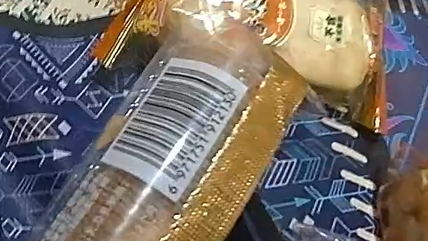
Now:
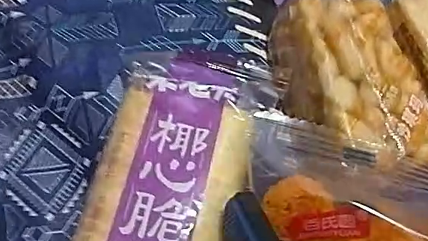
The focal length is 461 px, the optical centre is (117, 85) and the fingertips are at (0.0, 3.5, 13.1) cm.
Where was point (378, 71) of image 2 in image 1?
out of view
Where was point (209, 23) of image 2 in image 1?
[313, 170]
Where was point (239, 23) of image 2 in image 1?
[345, 167]
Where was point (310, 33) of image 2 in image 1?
out of view
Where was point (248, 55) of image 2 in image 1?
[355, 215]
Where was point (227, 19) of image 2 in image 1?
[332, 163]
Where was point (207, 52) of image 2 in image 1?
[312, 217]
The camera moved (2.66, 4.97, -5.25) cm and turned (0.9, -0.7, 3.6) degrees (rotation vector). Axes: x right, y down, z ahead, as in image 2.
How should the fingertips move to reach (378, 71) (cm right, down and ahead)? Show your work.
Same point in image 1: out of view, so can't triangulate
Depth ≈ 14.1 cm
Right of the camera ≈ 9.0 cm
Down from the camera ≈ -0.5 cm
From the fingertips = (right, down, depth) - fingertips = (9.0, -0.5, 14.1) - (0.0, 3.5, 13.1) = (9.0, -4.0, 1.0) cm
Between the fingers? no
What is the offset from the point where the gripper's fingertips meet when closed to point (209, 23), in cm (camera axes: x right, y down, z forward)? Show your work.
Same point in image 1: (313, 170)
Lens distortion: significant, but it mostly cancels in the depth
Corrected for the turn = (313, 170) rotated by (-0.9, 0.7, -3.6) degrees = (325, 165)
Parallax in y = 165 - 23 = 142 px
Pixels from centre = 165 - 85 = 80 px
Depth = (focal length · move down - pixels from centre · move ahead) / parallax = (461 · 4.97 - 80 · (-5.25)) / 142 = (2291.17 - (-420)) / 142 = 2711.17 / 142 = 19.1 cm
Right of the camera = (x - centre x) · depth / focal length = (209 - 117) · 19.1 / 461 = 3.8 cm
Down from the camera = (y - centre y) · depth / focal length = (23 - 85) · 19.1 / 461 = -2.6 cm
From the fingertips = (right, down, depth) - fingertips = (3.8, -2.6, 19.1) - (0.0, 3.5, 13.1) = (3.8, -6.1, 6.0) cm
Between the fingers? no
